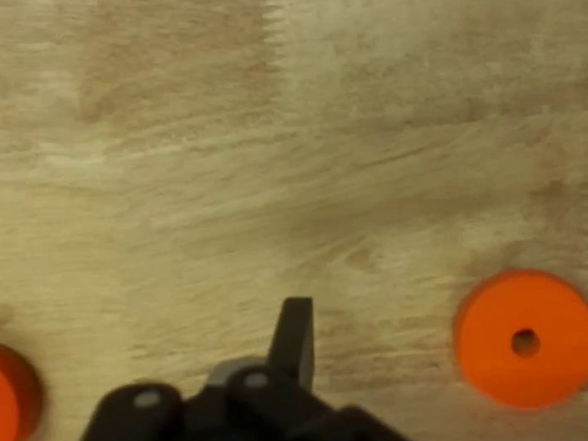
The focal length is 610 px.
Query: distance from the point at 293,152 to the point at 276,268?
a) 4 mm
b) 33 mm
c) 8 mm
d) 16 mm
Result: b
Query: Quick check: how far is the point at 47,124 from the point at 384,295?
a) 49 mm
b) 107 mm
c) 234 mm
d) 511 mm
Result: b
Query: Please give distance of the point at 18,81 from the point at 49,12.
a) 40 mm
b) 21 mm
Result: b
